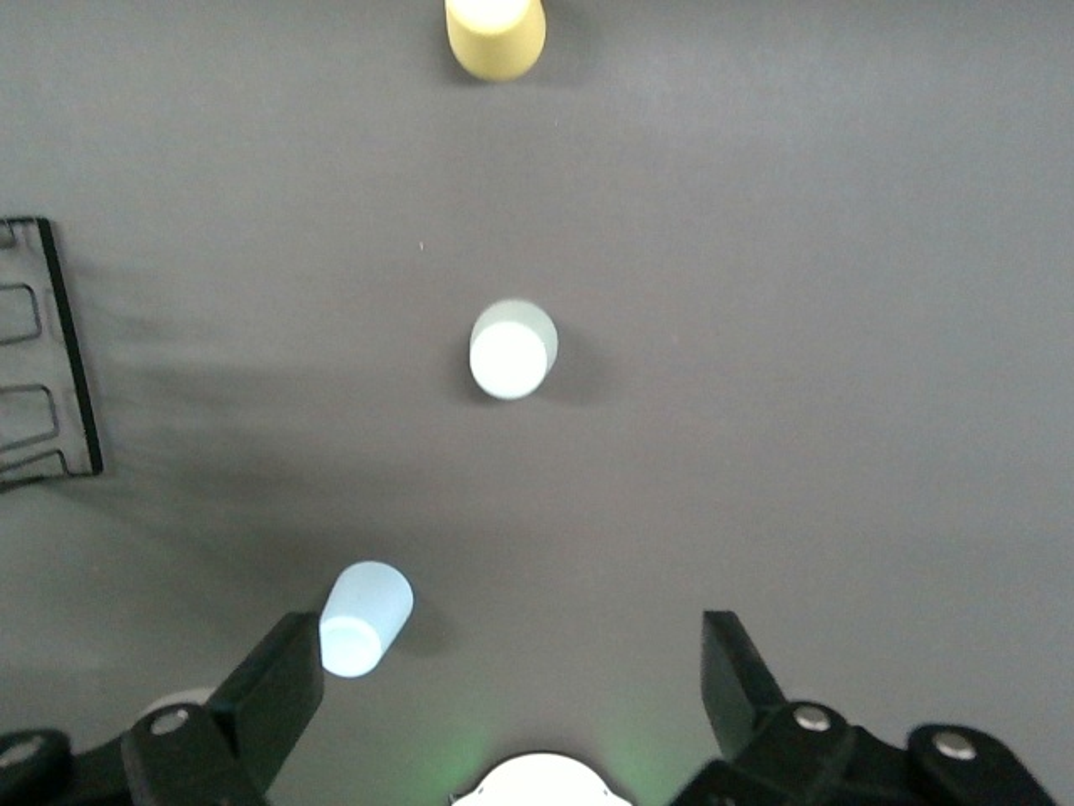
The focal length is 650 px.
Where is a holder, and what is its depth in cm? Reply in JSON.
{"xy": [47, 361], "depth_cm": 56.5}
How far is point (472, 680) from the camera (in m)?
0.638
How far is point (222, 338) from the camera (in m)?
0.559
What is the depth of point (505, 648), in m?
0.630
